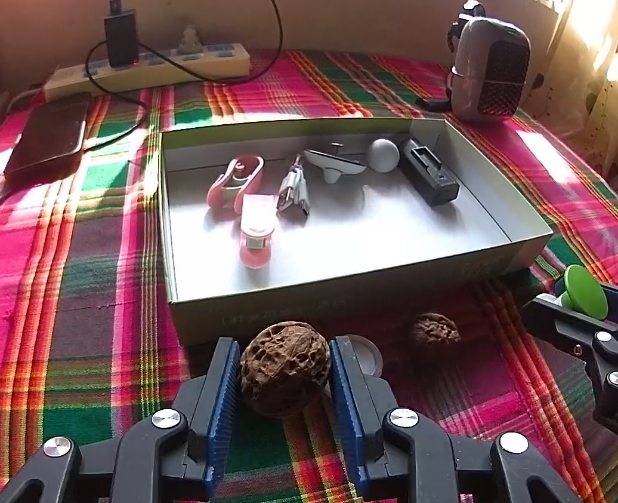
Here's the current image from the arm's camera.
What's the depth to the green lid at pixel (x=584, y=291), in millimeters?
Roughly 139 millimeters.
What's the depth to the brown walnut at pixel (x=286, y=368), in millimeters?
Roughly 100 millimeters.
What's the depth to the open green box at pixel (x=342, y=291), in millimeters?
Roughly 170 millimeters.
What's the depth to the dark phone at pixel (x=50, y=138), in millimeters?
Roughly 259 millimeters.
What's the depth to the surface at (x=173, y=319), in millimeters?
Roughly 146 millimeters.
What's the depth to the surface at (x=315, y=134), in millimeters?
Roughly 272 millimeters.
